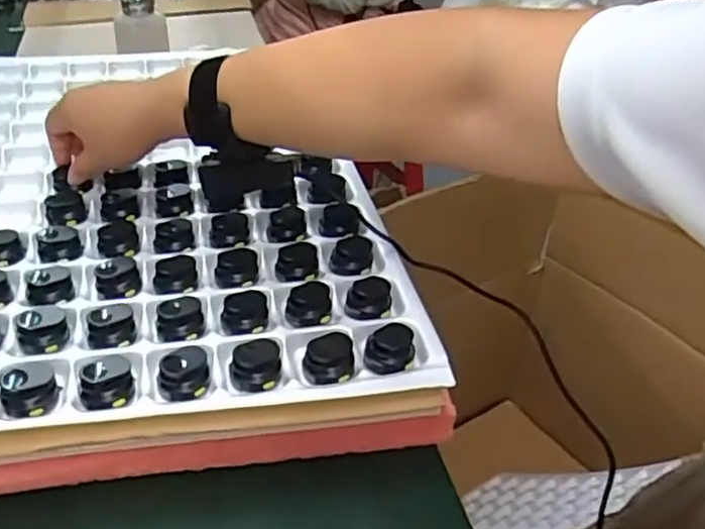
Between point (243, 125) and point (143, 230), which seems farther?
point (143, 230)

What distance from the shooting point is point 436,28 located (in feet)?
1.129

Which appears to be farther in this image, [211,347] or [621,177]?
[211,347]

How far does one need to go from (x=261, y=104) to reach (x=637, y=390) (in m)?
0.902

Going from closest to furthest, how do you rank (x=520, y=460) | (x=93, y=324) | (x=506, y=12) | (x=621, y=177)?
(x=621, y=177) → (x=506, y=12) → (x=93, y=324) → (x=520, y=460)

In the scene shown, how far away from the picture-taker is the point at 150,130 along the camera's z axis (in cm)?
44.8

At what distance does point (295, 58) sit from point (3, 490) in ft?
1.007

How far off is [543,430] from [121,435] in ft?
3.403

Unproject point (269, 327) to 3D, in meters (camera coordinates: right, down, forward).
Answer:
(-0.054, 0.040, 0.423)

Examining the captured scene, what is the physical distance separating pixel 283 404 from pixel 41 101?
44.7 centimetres

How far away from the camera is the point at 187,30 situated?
1.105 m

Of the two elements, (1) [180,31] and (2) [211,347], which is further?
(1) [180,31]

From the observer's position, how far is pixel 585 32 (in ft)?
1.014

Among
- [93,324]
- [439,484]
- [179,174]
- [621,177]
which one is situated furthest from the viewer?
[179,174]

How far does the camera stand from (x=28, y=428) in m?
0.342

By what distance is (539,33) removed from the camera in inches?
13.38

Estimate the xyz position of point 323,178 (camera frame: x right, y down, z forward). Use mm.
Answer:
(-26, -72, 545)

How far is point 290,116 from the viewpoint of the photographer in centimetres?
40.3

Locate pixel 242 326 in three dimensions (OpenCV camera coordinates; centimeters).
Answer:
(-7.1, 3.9, 41.6)

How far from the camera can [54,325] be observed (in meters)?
0.387

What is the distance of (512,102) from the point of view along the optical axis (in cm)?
34.1

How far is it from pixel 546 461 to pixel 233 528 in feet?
3.199
